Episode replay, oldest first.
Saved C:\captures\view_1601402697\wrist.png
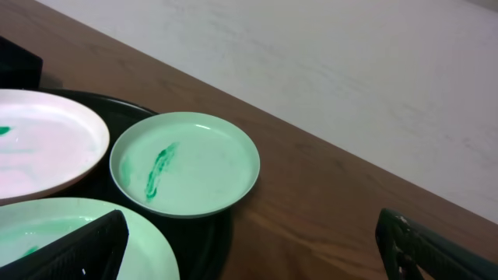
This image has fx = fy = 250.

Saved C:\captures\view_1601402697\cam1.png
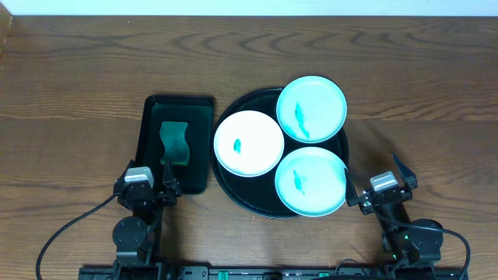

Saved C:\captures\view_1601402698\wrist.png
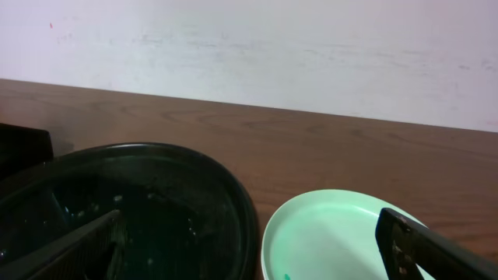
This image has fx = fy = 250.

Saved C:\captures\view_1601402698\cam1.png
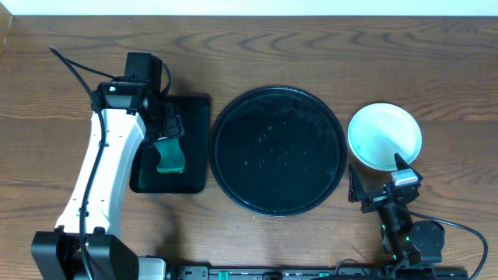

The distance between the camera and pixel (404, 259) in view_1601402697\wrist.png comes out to 8.1 cm.
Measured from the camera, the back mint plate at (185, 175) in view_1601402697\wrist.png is 32.2 cm away.
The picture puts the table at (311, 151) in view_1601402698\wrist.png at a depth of 45.4 cm.
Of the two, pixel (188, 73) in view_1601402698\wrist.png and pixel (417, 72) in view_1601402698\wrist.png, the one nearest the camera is pixel (417, 72) in view_1601402698\wrist.png.
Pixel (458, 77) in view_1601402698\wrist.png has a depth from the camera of 49.3 cm.
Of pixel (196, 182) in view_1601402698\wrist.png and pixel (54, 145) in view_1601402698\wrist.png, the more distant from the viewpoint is pixel (54, 145) in view_1601402698\wrist.png.
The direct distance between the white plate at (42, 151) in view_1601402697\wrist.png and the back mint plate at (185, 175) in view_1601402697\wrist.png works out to 16.1 cm.
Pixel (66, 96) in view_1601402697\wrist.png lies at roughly 35.9 cm from the camera.
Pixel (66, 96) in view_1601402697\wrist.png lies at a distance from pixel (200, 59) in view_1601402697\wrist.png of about 31.8 cm.
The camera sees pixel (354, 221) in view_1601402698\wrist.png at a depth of 30.7 cm.
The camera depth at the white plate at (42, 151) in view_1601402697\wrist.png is 28.3 cm.
